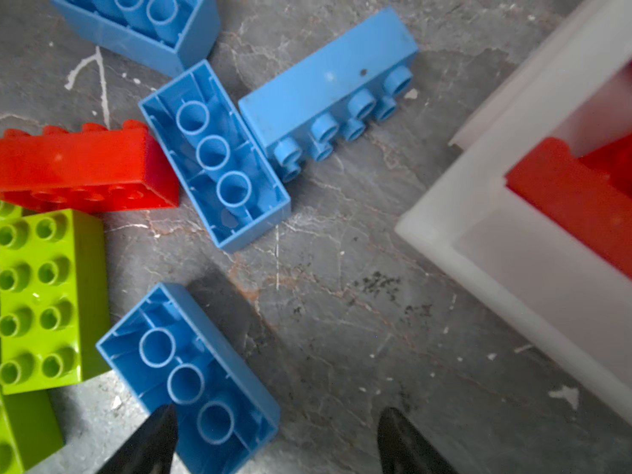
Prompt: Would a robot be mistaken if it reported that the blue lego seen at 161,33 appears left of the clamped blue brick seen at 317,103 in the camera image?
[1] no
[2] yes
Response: 1

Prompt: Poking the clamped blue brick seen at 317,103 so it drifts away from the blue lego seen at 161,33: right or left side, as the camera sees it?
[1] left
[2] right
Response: 1

